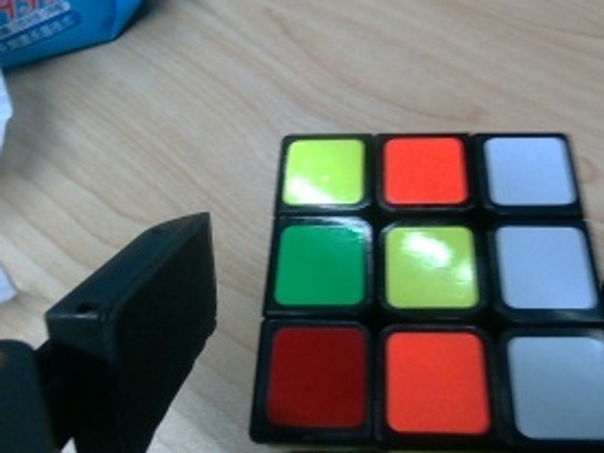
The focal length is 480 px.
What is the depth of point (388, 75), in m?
0.174
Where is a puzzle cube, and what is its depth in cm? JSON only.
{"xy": [438, 285], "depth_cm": 7.4}
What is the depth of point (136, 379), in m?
0.066
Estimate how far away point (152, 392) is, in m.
0.071
